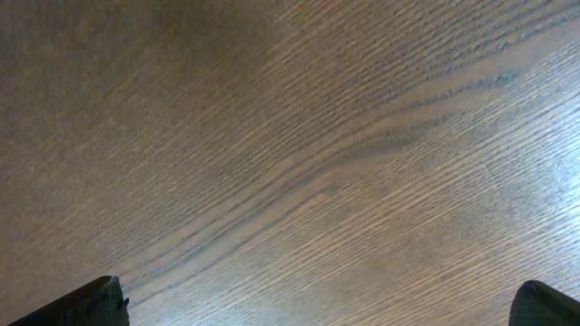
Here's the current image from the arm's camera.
1. Tell me the distance from the viewpoint to the spot at x=516, y=62. No need to be exact.
172 mm
2. I'd like to know the distance between the spot at x=567, y=189 and the spot at x=284, y=183. No need to be exact.
136 mm
3. How far are the spot at x=5, y=40 and the spot at x=151, y=15 from each other? No need to be exact.
81 mm
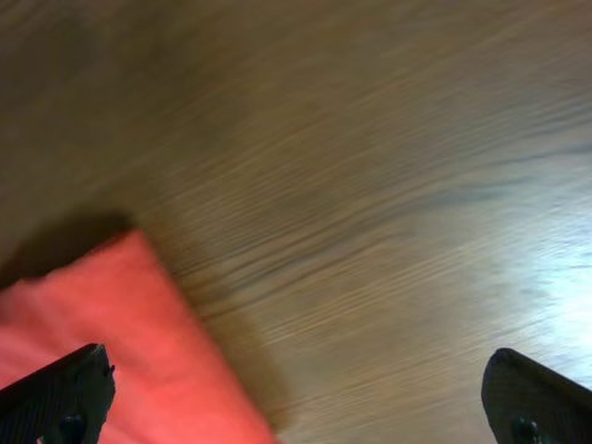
4. Tell me the distance from the viewpoint to the spot at x=431, y=321. No need to be exact.
212 mm
5. I'd like to know the distance between the spot at x=86, y=287 and the spot at x=306, y=144. No need to be exact.
149 mm
6. How far are the spot at x=431, y=321 and the spot at x=382, y=401 from each other? No need to be exact.
57 mm
